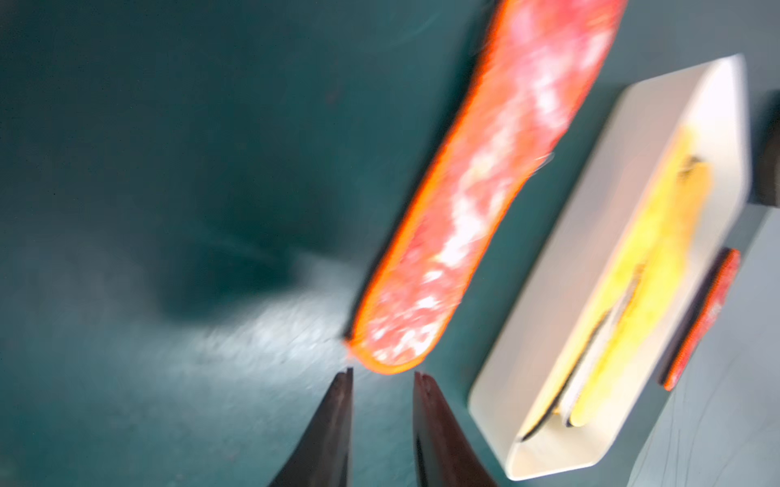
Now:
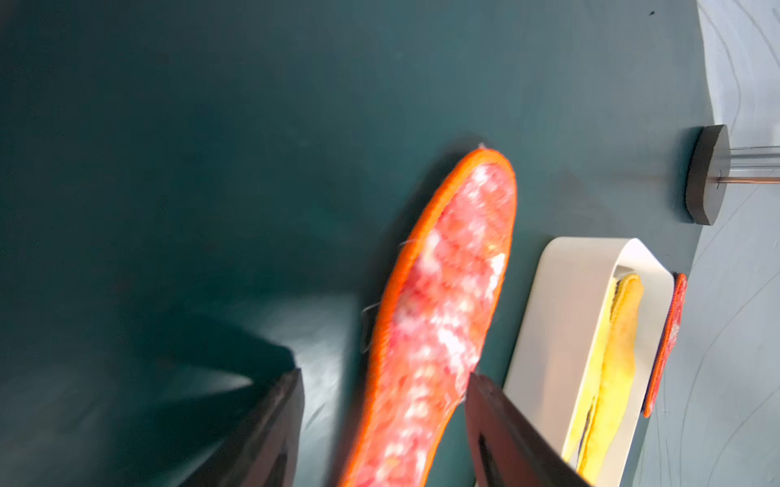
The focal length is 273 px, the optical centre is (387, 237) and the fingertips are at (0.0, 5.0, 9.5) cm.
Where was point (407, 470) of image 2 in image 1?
[485, 197]
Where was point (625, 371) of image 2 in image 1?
[676, 265]
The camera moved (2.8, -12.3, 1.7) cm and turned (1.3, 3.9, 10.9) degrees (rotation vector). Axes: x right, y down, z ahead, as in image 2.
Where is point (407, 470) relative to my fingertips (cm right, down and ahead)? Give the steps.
Match in image 1: (485, 197)
Lens distortion: small
Without the rotation = (485, 197) rotated by (-1.3, -3.9, -10.9) degrees = (456, 188)
Shift in y = 188 − 470 = -282 px
Pixels from centre = 188 − 237 = -49 px
Depth = (focal length × move down − pixels from centre × move ahead) ÷ shift = (273 × (-12.3) − (-49) × 1.7) ÷ (-282) = (-3357.9 − (-83.3)) ÷ (-282) = -3274.6 ÷ (-282) = 11.6 cm
Right of the camera ≈ 0.9 cm
Down from the camera ≈ 9.3 cm
Offset = (right, down, depth) − fingertips = (0.9, 9.3, 11.6) − (0.0, 5.0, 9.5) = (0.9, 4.3, 2.1) cm
Is that point where the fingertips would close? no
